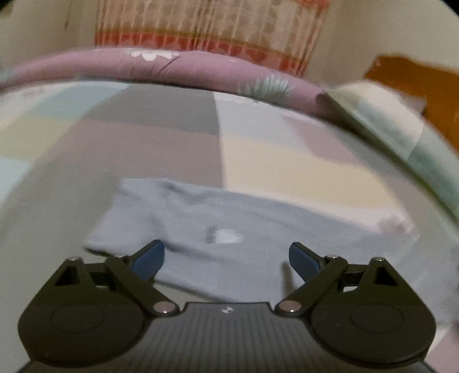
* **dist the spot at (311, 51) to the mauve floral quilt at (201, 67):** 1.972 m.
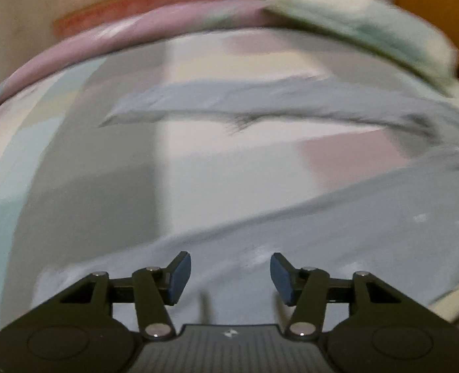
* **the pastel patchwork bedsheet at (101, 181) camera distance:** 0.289 m.
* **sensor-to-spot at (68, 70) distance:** 0.691 m.
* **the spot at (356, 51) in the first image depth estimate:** 1.491 m.
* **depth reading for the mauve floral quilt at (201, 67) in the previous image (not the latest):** 0.534 m.
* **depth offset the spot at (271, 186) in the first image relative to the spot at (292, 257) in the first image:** 0.116 m.
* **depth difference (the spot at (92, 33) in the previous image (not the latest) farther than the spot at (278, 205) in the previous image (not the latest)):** 1.181 m.
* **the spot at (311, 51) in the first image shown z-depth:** 1.793 m.
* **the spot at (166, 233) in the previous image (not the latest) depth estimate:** 0.155 m.
